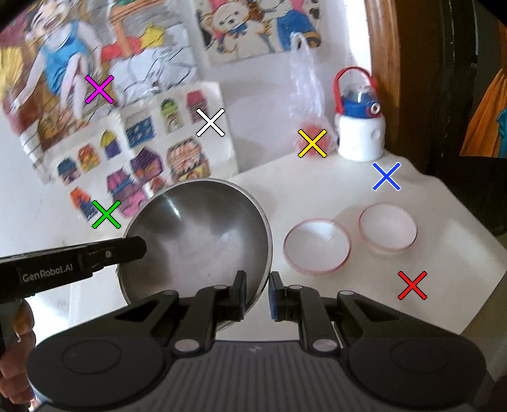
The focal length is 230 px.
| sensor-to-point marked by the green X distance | 17.0 inches |
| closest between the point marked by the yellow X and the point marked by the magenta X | The point marked by the magenta X |
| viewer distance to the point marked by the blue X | 15.9 inches |
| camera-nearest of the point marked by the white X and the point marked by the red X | The point marked by the red X |
